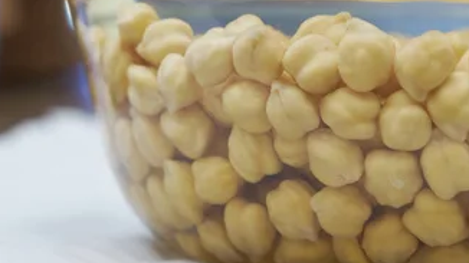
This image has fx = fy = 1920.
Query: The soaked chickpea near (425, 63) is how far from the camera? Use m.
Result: It's roughly 0.388 m from the lens.
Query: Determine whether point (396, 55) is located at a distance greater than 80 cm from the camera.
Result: No.
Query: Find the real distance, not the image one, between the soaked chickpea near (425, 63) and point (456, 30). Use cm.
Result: approx 1.4 cm
